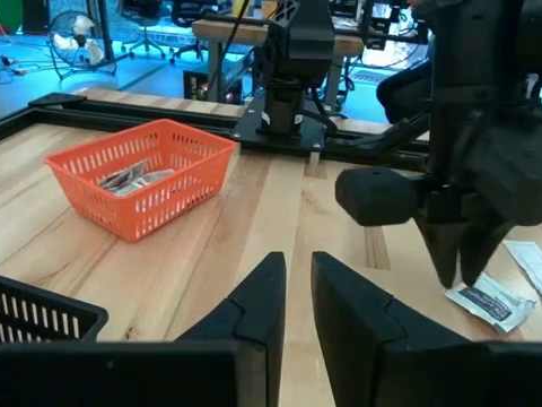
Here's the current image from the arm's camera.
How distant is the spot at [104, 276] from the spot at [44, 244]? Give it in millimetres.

76 millimetres.

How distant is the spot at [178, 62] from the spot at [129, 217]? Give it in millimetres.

4199 millimetres.

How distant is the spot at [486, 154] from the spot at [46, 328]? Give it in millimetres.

267 millimetres.

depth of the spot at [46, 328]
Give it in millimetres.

212 millimetres.

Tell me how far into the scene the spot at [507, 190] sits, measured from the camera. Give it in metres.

0.18 metres.

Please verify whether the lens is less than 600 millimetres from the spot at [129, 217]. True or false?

True.

